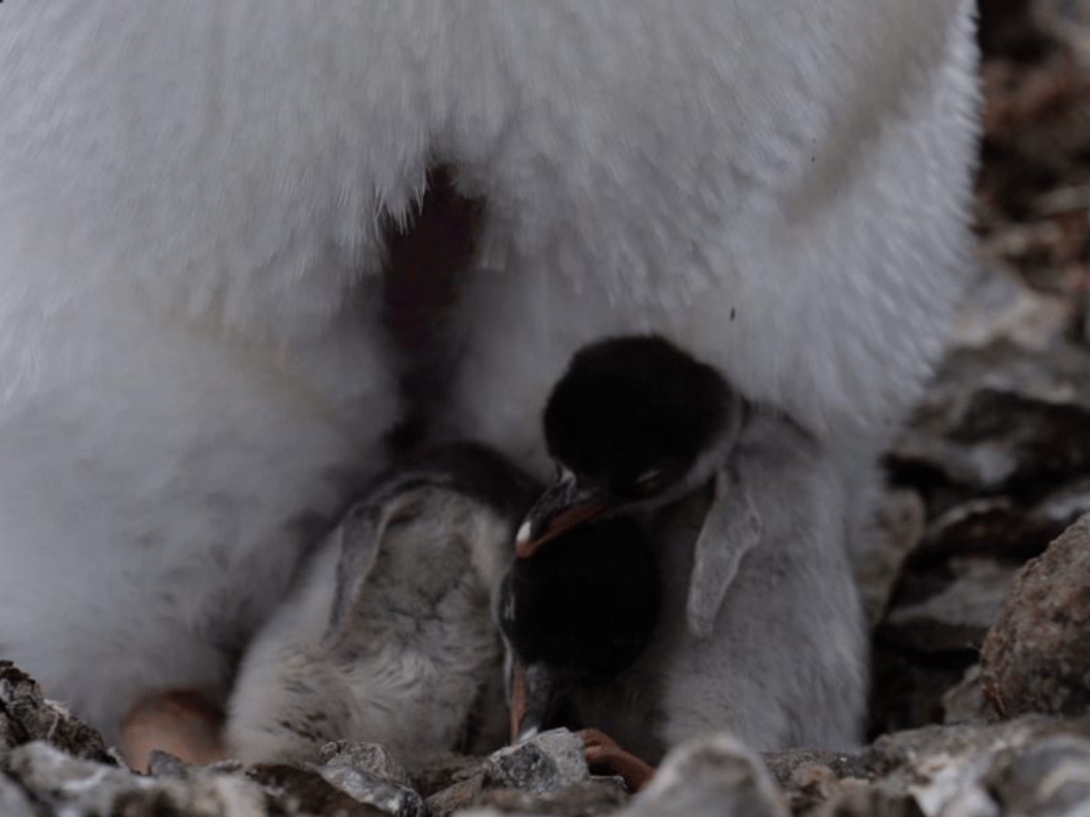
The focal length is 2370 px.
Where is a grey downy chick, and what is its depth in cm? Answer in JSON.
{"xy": [714, 548], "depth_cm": 55.4}
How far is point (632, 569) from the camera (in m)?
0.565
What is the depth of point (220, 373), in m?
0.532
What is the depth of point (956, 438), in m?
0.732
